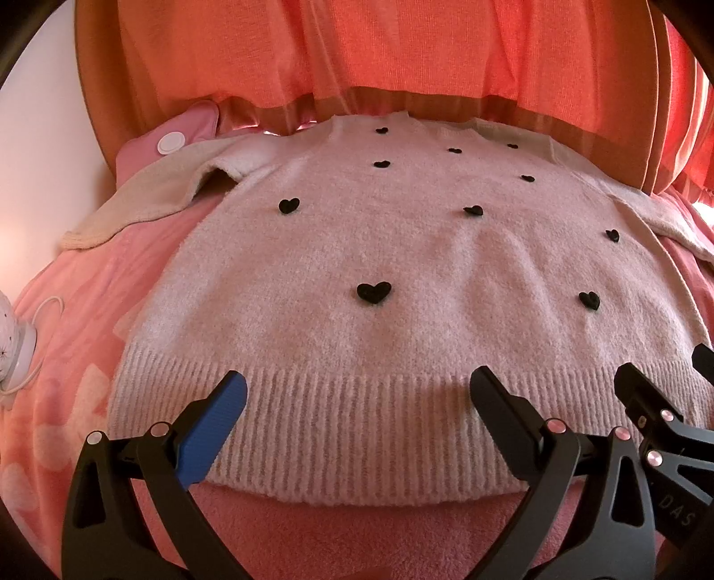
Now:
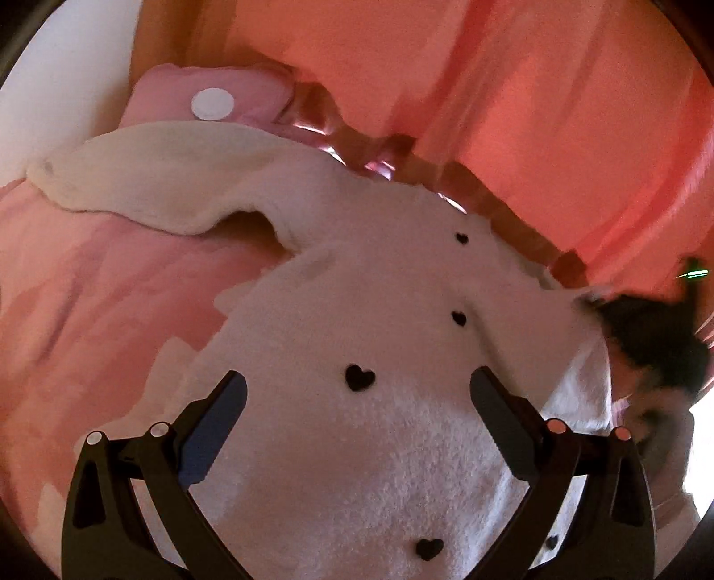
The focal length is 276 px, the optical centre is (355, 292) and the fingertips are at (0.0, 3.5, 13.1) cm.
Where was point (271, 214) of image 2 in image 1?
[222, 165]
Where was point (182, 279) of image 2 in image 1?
[183, 224]
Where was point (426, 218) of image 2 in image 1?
[348, 132]
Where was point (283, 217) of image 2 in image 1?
[231, 164]
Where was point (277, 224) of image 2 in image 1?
[227, 168]
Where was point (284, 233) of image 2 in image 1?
[236, 172]
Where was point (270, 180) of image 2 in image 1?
[219, 153]
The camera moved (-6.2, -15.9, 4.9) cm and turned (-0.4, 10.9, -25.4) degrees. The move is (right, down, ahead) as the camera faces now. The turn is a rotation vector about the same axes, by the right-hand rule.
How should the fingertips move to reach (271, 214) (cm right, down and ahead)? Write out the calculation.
In image 1: (222, 165)
Lens distortion: too large to triangulate
Estimated depth: about 20.9 cm
Right of the camera: about -6.8 cm
Down from the camera: about -6.3 cm
From the fingertips = (right, down, depth) - fingertips = (-6.8, -6.3, 20.9) - (0.0, 3.5, 13.1) = (-6.8, -9.8, 7.8) cm
Would closing now pinch that exact spot? no
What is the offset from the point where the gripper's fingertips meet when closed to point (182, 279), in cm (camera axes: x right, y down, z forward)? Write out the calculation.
In image 1: (183, 224)
Lens distortion: too large to triangulate
Estimated depth: about 18.1 cm
Right of the camera: about -13.2 cm
Down from the camera: about -1.0 cm
From the fingertips = (right, down, depth) - fingertips = (-13.2, -1.0, 18.1) - (0.0, 3.5, 13.1) = (-13.2, -4.5, 5.0) cm
Would closing now pinch that exact spot? no
